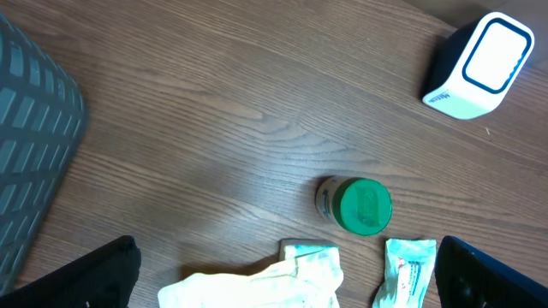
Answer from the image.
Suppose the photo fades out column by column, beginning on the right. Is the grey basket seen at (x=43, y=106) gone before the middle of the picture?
no
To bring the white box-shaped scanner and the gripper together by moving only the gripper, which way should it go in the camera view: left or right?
right
